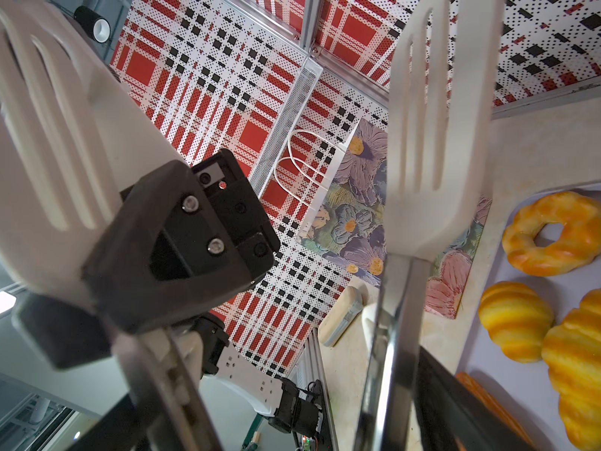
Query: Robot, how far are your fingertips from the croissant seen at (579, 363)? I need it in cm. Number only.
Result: 27.9
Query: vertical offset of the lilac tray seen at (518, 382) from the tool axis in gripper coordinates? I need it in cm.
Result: down: 19.5
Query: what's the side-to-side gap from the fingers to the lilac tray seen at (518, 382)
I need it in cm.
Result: right: 25.9
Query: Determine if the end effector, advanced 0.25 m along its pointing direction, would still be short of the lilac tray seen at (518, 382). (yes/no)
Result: No
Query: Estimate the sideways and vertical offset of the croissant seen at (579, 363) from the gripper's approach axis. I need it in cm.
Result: right: 24.5 and down: 11.1
